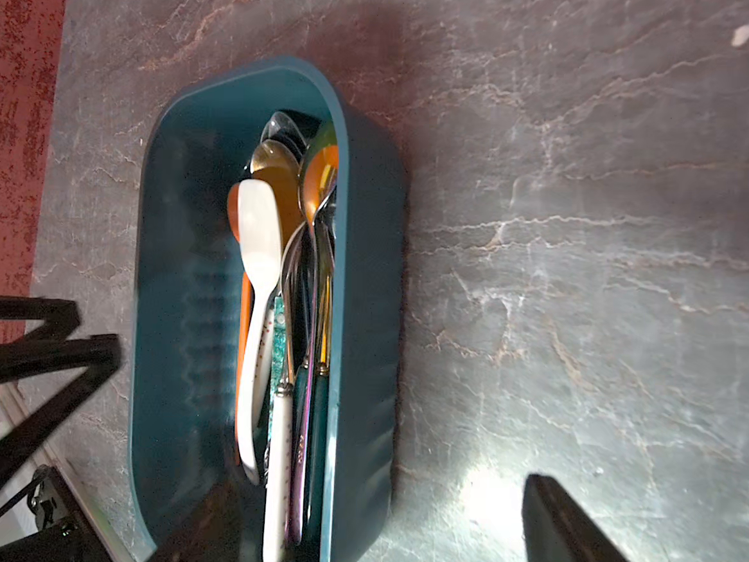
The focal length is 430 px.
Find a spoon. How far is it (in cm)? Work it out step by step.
Pixel: (257, 200)
Edge pixels: (257, 483), (260, 180)
Size in the image = sqrt((260 - 257)**2 + (483 - 180)**2) = 303 px
Actual size ~ 18.0 cm
Distance from the camera = focal length * actual size / size in the image = 430 * 18.0 / 303 = 25.5 cm
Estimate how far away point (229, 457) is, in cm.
29.6
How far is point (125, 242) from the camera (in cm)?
41.2
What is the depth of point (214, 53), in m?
0.336
